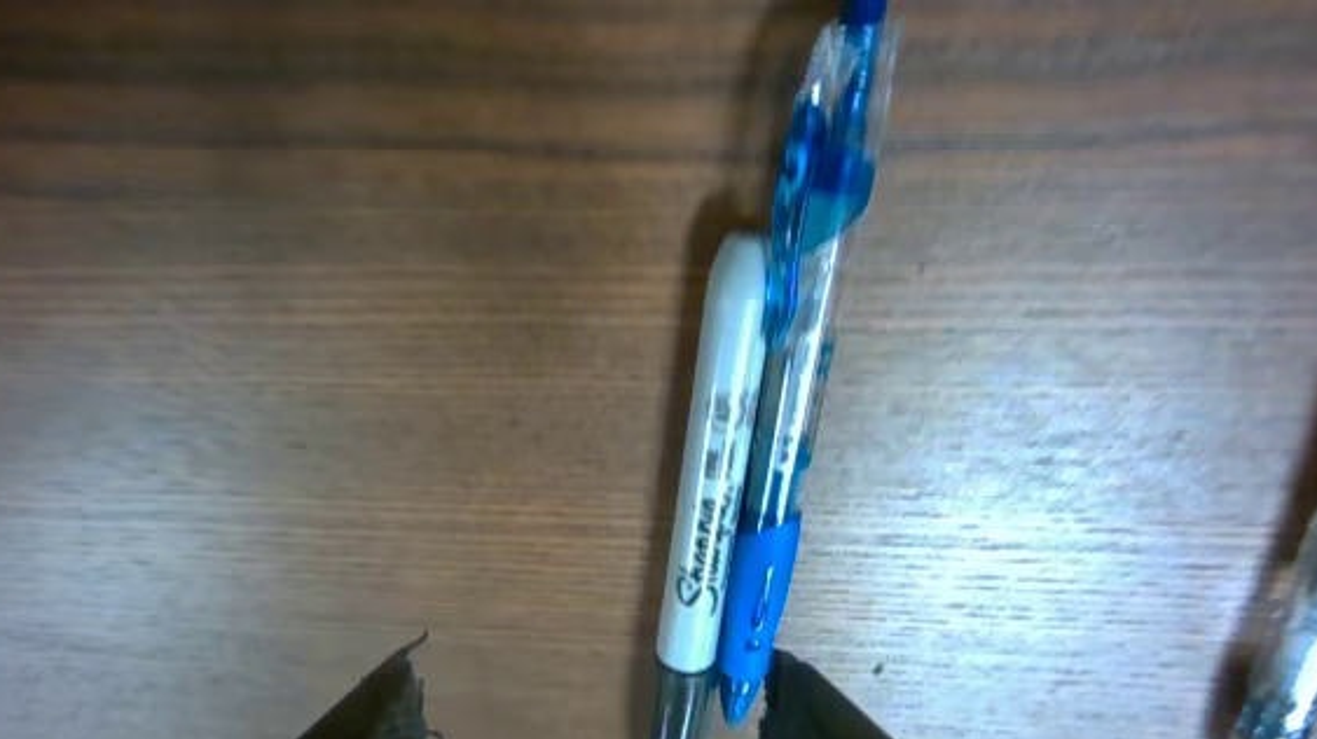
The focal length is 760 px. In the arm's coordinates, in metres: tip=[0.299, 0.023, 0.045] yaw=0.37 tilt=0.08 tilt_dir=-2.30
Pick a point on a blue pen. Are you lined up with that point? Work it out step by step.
Blue pen: pixel (822, 197)
Going straight down, the gripper lands at: (622, 460)
Error right in the picture ≈ 0.029 m
Error up in the picture ≈ 0.053 m
Picture right, in the arm's axes = (cos(yaw), sin(yaw)) = (cos(0.37), sin(0.37)) = (0.932, 0.362)
Picture up, in the arm's axes = (-sin(yaw), cos(yaw)) = (-0.362, 0.932)
Move = error right * picture right + error up * picture up = 0.029 * (0.932, 0.362) + 0.053 * (-0.362, 0.932) = (0.008, 0.060) m
New position = tip + move = (0.299, 0.023) + (0.008, 0.060) = (0.307, 0.083) m
Distance to move = sqrt(0.008^2 + 0.060^2) = 0.061 m
Lined up (within 0.02 m)? 0.061 >= 0.02, so no
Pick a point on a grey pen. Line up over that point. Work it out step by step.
Grey pen: pixel (1294, 670)
Going straight down, the gripper lands at: (622, 460)
Error right in the picture ≈ 0.130 m
Error up in the picture ≈ -0.034 m
Picture right, in the arm's axes = (cos(yaw), sin(yaw)) = (cos(0.37), sin(0.37)) = (0.932, 0.362)
Picture up, in the arm's axes = (-sin(yaw), cos(yaw)) = (-0.362, 0.932)
Move = error right * picture right + error up * picture up = 0.130 * (0.932, 0.362) + (-0.034) * (-0.362, 0.932) = (0.133, 0.015) m
New position = tip + move = (0.299, 0.023) + (0.133, 0.015) = (0.432, 0.038) m
Distance to move = sqrt(0.133^2 + 0.015^2) = 0.134 m
Lined up before moving (within 0.02 m)? 0.134 >= 0.02, so no
